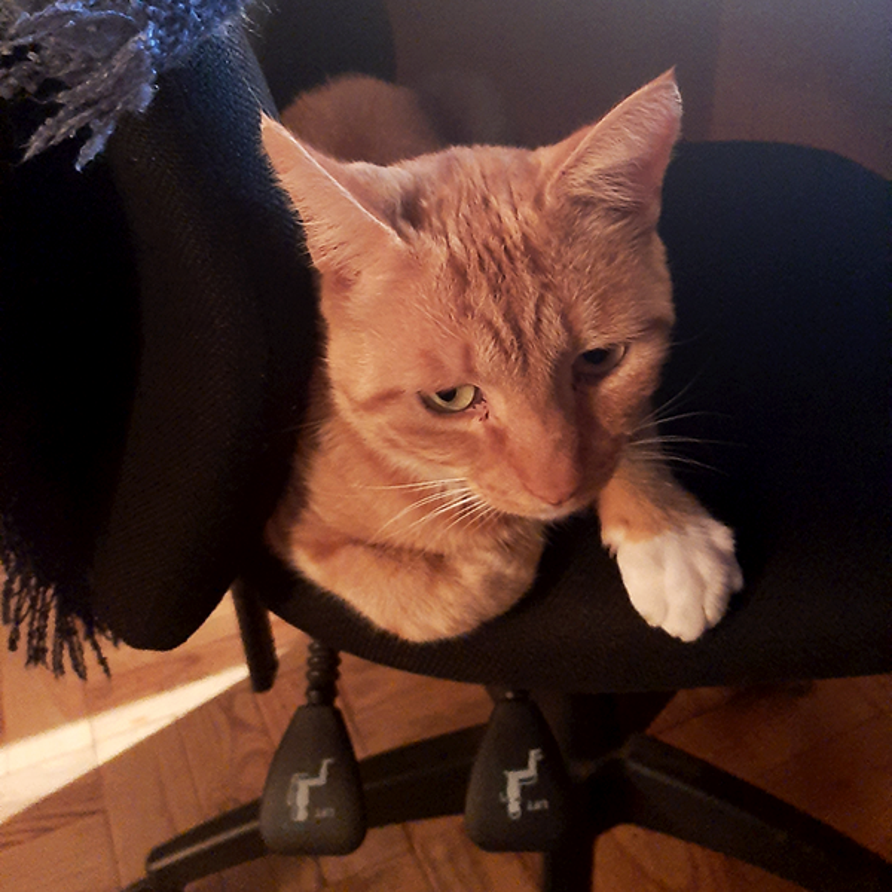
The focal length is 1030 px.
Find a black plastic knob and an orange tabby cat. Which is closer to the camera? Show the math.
Black plastic knob: pixel (518, 784), depth ~ 46.4 cm
Orange tabby cat: pixel (486, 363), depth ~ 37.2 cm
Depths: 37.2 < 46.4
Closer to the camera: orange tabby cat
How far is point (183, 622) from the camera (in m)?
0.369
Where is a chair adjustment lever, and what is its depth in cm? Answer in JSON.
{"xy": [314, 775], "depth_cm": 46.3}
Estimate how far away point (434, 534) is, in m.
0.409
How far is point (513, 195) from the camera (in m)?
0.394
